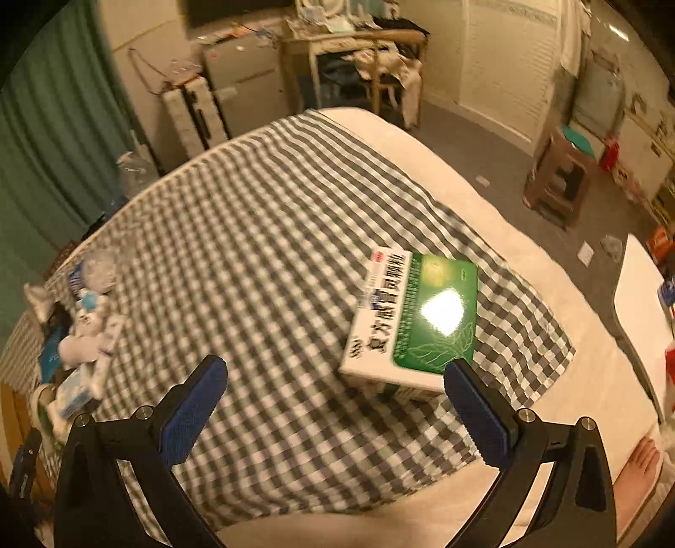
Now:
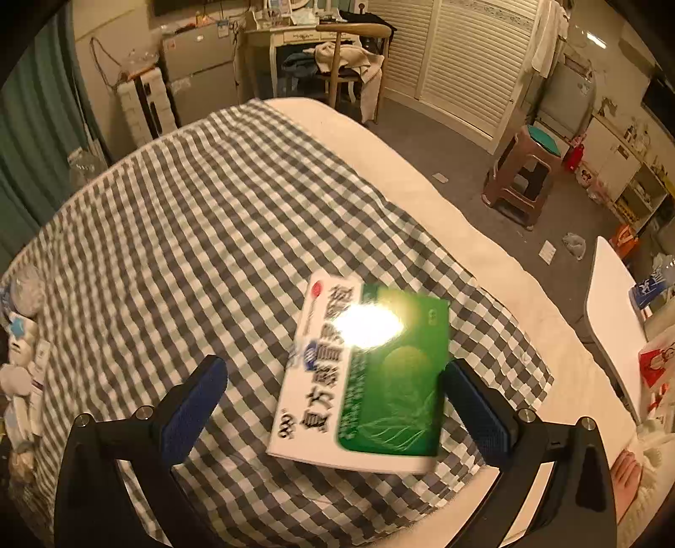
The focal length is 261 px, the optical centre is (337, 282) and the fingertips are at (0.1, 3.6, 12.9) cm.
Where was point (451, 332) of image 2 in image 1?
[487, 304]
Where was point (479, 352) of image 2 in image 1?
[510, 319]
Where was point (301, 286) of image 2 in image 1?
[367, 264]
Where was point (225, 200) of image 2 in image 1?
[297, 197]
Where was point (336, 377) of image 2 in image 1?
[393, 314]
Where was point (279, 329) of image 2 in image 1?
[349, 298]
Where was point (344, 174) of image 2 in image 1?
[398, 177]
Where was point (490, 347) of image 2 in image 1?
[519, 315]
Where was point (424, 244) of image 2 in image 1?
[465, 234]
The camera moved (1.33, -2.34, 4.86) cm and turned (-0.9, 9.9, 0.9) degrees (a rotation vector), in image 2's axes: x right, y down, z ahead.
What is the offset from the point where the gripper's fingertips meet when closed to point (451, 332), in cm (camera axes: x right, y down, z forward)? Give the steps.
Match in image 1: (487, 304)
Lens distortion: large, but it mostly cancels out here
With the camera's turn undone = (487, 304) rotated by (0.9, -9.9, -0.9) degrees = (432, 296)
Parallax in y = 296 - 332 = -36 px
Pixels from centre = 296 - 282 = 14 px
Depth = (focal length * move down - pixels from centre * move ahead) / parallax = (261 * (-2.34) - 14 * 4.86) / (-36) = (-610.74 - 68.04) / (-36) = -678.78 / (-36) = 18.9 cm
Right of the camera ~ 9.0 cm
Down from the camera ~ 3.9 cm
From the fingertips = (right, down, depth) - fingertips = (9.0, 3.9, 18.9) - (0.1, 3.6, 12.9) = (8.9, 0.3, 6.0) cm
If I closed now, would that point be between the fingertips? no
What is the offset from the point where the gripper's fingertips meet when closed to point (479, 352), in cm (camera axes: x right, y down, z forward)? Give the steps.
Match in image 1: (510, 319)
Lens distortion: too large to triangulate
Depth ~ 16.4 cm
Right of the camera ~ 10.2 cm
Down from the camera ~ 5.0 cm
From the fingertips = (right, down, depth) - fingertips = (10.2, 5.0, 16.4) - (0.1, 3.6, 12.9) = (10.1, 1.4, 3.5) cm
If I closed now, would that point be between the fingertips? no
